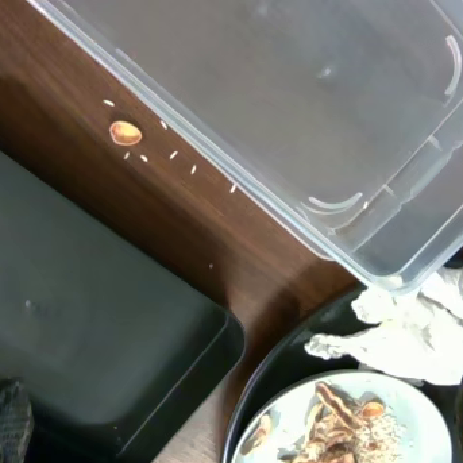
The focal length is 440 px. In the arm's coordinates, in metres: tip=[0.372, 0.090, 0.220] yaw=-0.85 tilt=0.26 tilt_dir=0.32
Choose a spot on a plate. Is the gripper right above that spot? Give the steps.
Plate: at (424, 460)
Where the gripper would land: (213, 222)
Gap right in the picture ≈ 0.176 m
Gap up in the picture ≈ -0.203 m
Picture right, in the arm's axes = (cos(yaw), sin(yaw)) = (cos(-0.85), sin(-0.85)) = (0.660, -0.751)
Picture up, in the arm's axes = (-sin(yaw), cos(yaw)) = (0.751, 0.660)
Move = gap right × picture right + gap up × picture up = 0.176 × (0.660, -0.751) + (-0.203) × (0.751, 0.660) = (-0.036, -0.266) m
New position = tip + move = (0.372, 0.090) + (-0.036, -0.266) = (0.336, -0.176) m
Length of the move = √((-0.036)² + (-0.266)²) = 0.268 m
Lined up (within 0.02 m)? 0.268 ≥ 0.02, so no
